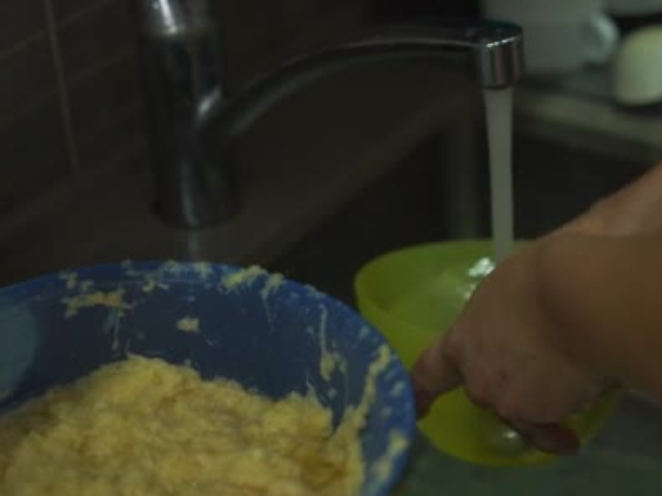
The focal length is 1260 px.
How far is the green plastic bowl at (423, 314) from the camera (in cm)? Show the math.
Opposite edges: (386, 254), (550, 459)
True size: about 16.6 cm
Size in the image = sqrt((550 - 386)^2 + (459 - 254)^2) = 263 px
Depth = focal length * true size / size in the image = 1260 * 16.6 / 263 = 79.5 cm
